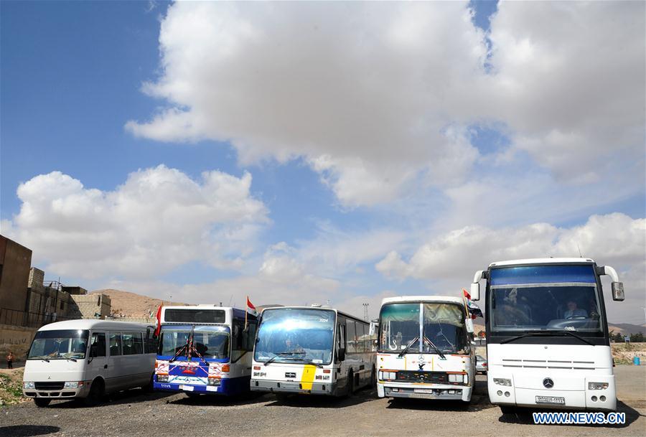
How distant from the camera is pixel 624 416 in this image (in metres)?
11.1

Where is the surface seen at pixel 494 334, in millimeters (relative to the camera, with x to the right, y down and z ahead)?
(3701, 2503, 10953)

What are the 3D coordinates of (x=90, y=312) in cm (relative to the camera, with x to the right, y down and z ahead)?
(-2455, 991, 5362)

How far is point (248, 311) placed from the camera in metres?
16.7

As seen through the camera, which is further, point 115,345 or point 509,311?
point 115,345

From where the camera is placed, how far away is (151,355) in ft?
62.2

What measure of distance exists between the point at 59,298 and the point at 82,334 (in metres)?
42.4

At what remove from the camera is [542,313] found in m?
10.7

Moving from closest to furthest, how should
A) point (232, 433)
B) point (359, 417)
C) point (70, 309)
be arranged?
point (232, 433), point (359, 417), point (70, 309)

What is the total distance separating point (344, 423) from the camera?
11.6m

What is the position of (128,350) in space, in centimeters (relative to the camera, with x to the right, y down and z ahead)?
(-659, 448, 1727)

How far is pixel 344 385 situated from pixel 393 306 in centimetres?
320

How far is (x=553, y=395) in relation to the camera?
1015 cm

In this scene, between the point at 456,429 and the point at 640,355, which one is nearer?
the point at 456,429

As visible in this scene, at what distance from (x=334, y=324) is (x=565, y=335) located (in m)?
6.50

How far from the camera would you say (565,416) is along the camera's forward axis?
1067 cm

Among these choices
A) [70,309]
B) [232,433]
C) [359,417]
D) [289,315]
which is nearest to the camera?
[232,433]

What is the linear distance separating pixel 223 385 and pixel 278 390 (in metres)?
1.60

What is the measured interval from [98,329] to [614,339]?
8003 cm

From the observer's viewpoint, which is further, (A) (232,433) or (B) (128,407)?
(B) (128,407)

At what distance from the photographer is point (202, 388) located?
14414 mm

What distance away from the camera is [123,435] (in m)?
10.2

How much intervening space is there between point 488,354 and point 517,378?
2.39ft
